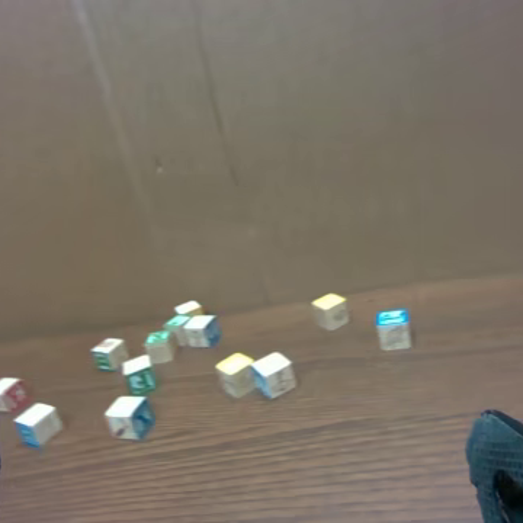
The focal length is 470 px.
Prompt: Suppose a straight sweep across the picture passes the whitish cube near 275,379 and then the small letter cube near 391,321. Does it end on the left or right side?
Response: Right

Prompt: Which way, rightward or leftward in the camera's view, must the small letter cube near 391,321 be slid to knock into the whitish cube near 275,379?
Response: Leftward

